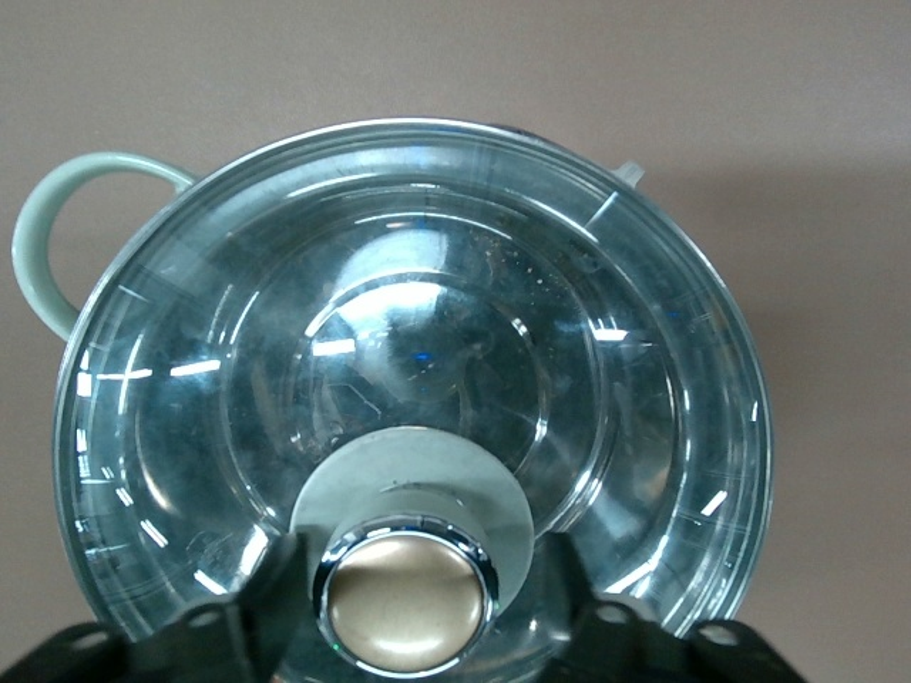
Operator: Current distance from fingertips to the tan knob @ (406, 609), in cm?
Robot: about 3.0 cm
